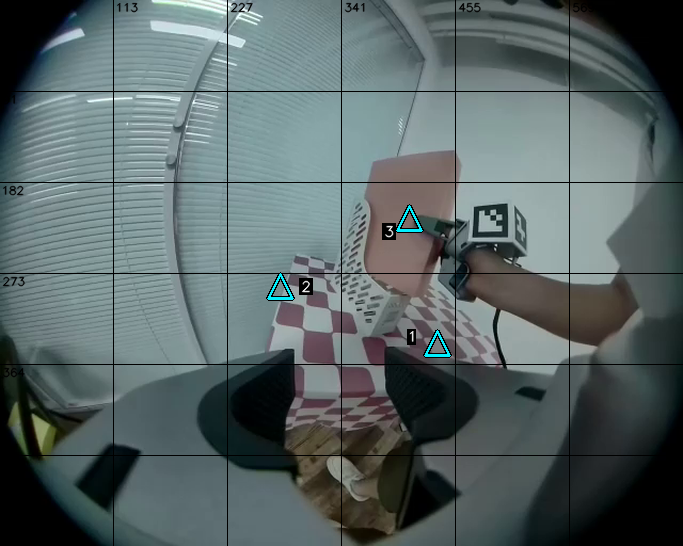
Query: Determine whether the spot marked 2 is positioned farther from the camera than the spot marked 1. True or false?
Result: true
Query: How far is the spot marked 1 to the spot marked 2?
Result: approx. 72.7 cm
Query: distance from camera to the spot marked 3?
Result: approx. 33.3 cm
